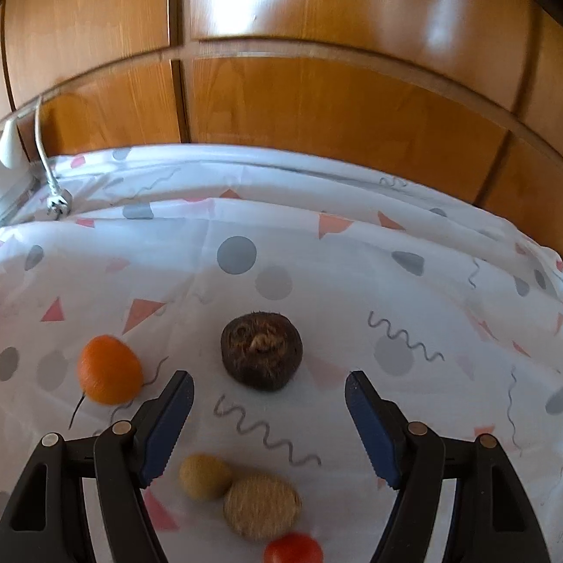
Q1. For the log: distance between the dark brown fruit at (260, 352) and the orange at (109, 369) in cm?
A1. roughly 8.1cm

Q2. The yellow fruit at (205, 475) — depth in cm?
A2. roughly 10.2cm

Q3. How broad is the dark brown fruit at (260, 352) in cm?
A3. roughly 4.5cm

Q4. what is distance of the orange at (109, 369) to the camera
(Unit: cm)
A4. roughly 11.6cm

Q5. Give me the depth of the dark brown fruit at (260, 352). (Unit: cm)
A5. roughly 13.8cm

